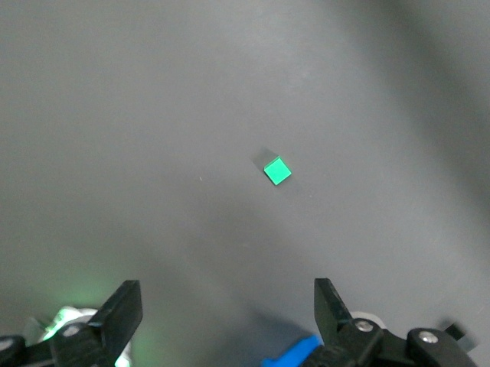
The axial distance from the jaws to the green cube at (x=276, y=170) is 0.385 meters.
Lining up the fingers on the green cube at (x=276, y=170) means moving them 0.063 meters right and 0.059 meters up.
